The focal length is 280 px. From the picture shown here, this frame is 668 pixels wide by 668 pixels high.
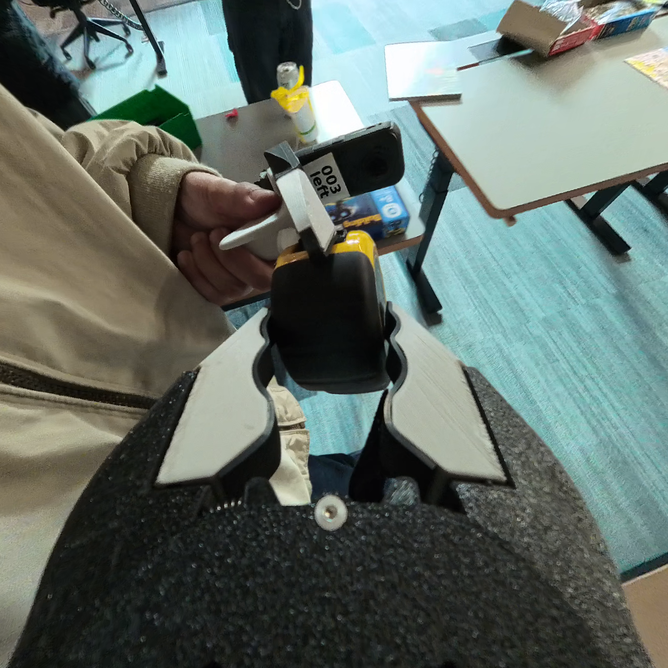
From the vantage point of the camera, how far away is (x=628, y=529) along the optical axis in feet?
3.350

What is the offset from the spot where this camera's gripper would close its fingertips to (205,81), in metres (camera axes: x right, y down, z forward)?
(-1.115, -2.185, 2.287)

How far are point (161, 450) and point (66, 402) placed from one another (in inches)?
5.89

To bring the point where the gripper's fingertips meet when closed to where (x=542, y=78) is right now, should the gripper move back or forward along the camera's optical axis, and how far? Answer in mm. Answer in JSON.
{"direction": "forward", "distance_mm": 723}

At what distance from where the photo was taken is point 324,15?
108.55 inches

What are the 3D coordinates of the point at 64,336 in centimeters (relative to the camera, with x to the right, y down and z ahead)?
(-14.2, 0.1, 14.8)

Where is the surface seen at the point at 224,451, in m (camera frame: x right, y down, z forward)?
(-0.026, 0.028, 0.066)

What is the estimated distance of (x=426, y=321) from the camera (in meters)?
1.407

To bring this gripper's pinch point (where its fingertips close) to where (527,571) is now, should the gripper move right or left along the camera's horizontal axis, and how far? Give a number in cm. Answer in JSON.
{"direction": "right", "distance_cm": 3.1}

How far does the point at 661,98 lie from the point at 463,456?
1.357m

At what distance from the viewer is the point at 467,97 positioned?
86.5 cm

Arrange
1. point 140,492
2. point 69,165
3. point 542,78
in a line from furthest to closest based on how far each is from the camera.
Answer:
point 542,78, point 69,165, point 140,492

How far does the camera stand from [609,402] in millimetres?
1195

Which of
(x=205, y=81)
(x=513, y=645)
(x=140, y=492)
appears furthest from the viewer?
(x=205, y=81)

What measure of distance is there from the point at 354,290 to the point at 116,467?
0.088 meters

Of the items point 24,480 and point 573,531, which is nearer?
point 573,531

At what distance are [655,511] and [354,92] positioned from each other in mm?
3007

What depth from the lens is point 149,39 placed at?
2.490 meters

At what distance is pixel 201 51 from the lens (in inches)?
104.26

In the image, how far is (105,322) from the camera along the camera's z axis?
0.167 m

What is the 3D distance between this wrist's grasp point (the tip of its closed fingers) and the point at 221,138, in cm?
108.6

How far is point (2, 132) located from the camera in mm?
136

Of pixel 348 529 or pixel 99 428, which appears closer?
pixel 348 529

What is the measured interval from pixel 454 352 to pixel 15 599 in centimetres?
140.9

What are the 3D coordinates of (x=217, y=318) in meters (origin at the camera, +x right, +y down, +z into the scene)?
(-0.105, -0.014, 0.253)

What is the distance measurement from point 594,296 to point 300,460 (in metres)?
1.740

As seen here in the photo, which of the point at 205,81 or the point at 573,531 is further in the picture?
the point at 205,81
